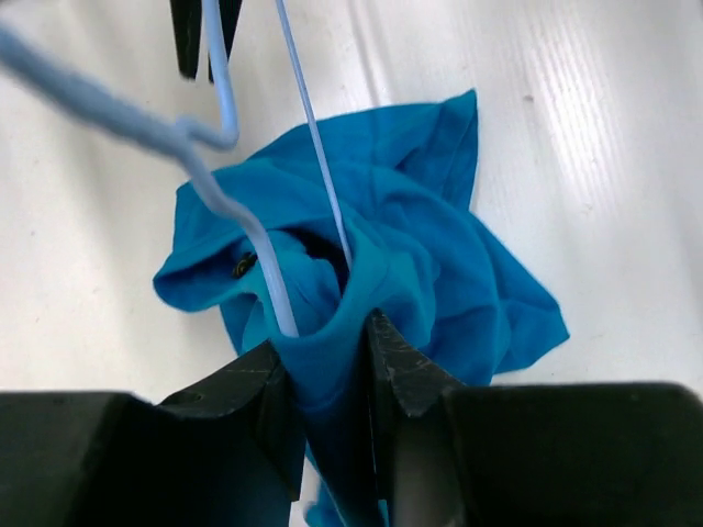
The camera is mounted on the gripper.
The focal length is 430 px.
Relative to the camera, is the spot at pixel (110, 253) nearer than the spot at pixel (481, 176)? no
Relative to the camera, is the spot at pixel (46, 138) nearer than the spot at pixel (433, 350)? no
Relative to the camera, is the spot at pixel (342, 437) nearer than the spot at pixel (616, 142)? yes
Estimate depth: the spot at pixel (400, 122). About 28.9 centimeters.
